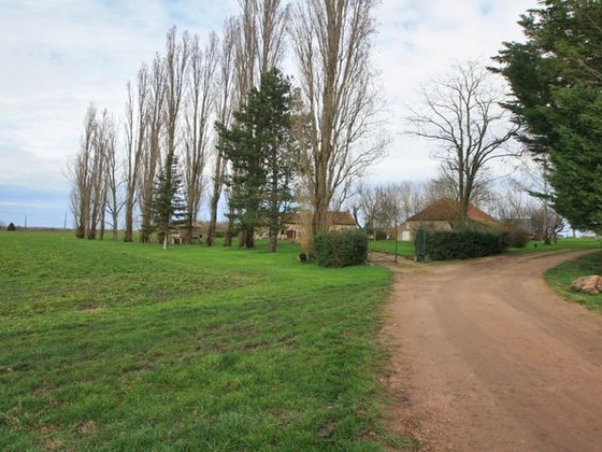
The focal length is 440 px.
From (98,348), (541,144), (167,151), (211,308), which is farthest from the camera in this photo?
(167,151)

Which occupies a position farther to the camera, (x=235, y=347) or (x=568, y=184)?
(x=568, y=184)

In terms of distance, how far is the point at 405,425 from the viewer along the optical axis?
3.57 meters

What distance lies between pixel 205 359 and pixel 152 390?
0.92m

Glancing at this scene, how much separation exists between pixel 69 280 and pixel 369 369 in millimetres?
12020

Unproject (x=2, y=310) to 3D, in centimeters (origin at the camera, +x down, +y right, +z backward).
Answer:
(171, -603, -910)

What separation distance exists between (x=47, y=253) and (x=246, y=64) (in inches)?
845

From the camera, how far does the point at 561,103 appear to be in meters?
12.9

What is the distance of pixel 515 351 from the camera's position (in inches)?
226

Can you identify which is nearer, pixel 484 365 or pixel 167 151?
pixel 484 365

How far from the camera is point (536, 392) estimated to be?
4.28m

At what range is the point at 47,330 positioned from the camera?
726 centimetres

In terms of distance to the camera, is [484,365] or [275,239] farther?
[275,239]

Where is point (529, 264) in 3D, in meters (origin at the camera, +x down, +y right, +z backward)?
(1.63, 9.76, -18.46)

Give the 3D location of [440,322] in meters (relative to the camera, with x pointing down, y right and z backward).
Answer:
(1.70, 2.46, -7.69)

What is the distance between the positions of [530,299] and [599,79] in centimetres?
821

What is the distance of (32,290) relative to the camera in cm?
1187

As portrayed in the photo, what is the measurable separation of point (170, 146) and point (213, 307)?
121ft

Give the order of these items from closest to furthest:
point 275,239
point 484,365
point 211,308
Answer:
point 484,365, point 211,308, point 275,239

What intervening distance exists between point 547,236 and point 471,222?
1139 cm

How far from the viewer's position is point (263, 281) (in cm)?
1457

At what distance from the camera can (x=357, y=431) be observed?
3.38 meters

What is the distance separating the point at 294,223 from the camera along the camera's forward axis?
28.9 m
